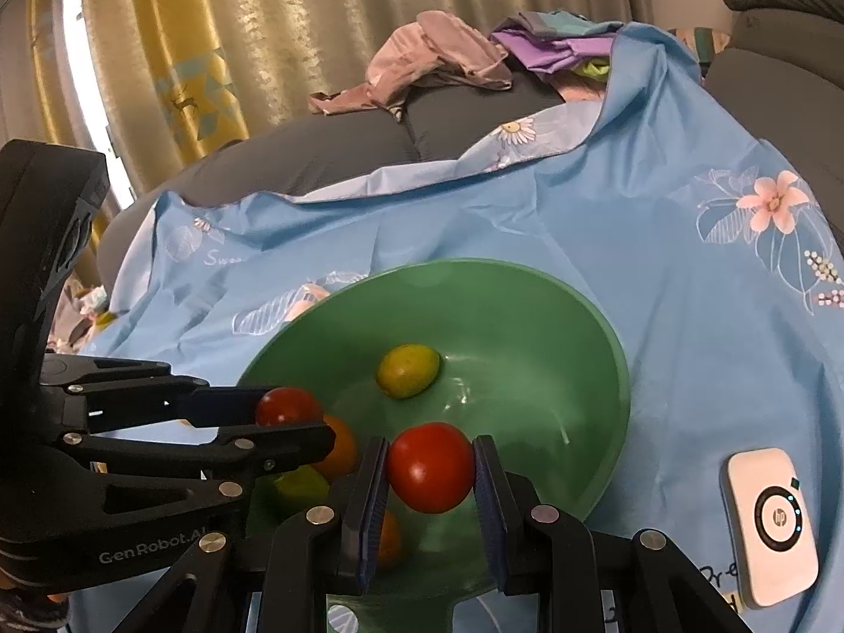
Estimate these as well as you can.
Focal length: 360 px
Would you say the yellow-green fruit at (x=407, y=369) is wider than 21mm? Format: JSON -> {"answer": true}
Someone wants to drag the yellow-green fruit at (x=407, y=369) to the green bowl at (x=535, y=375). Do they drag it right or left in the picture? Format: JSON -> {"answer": "right"}
